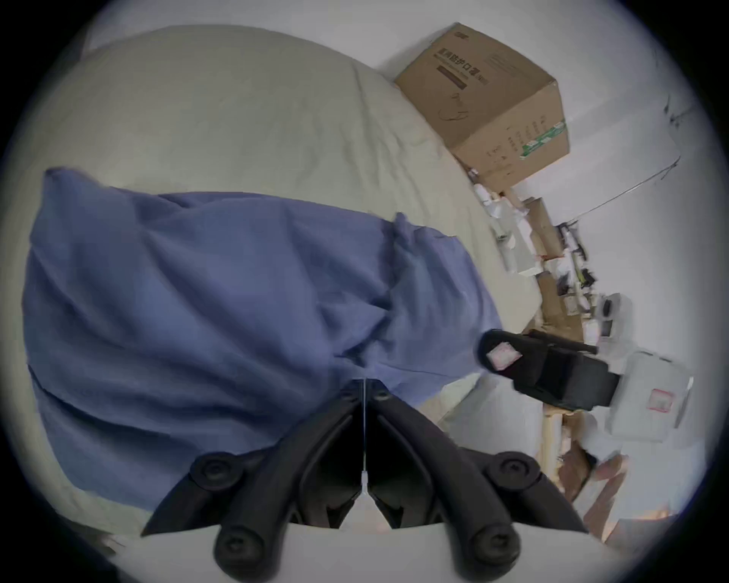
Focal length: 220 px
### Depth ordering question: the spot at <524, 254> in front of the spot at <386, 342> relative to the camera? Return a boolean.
False

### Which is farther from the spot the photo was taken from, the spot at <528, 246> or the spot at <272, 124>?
The spot at <528, 246>.

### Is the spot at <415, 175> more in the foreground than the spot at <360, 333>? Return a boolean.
False

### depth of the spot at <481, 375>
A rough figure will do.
It's about 26 cm away.

